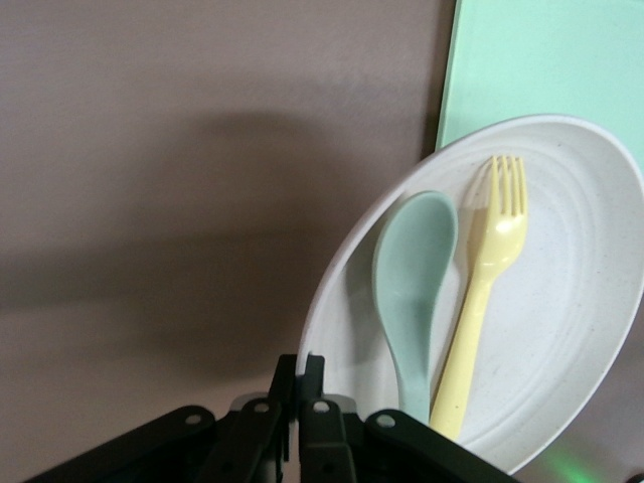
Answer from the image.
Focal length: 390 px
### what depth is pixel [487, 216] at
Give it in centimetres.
16.5 cm.

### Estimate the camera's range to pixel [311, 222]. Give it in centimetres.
29.2 cm.

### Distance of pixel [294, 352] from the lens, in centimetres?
32.5 cm.

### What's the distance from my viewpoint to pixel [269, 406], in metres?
0.119 m.

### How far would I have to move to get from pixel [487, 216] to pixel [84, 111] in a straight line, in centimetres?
21.8 cm.

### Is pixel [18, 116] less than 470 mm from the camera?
Yes.

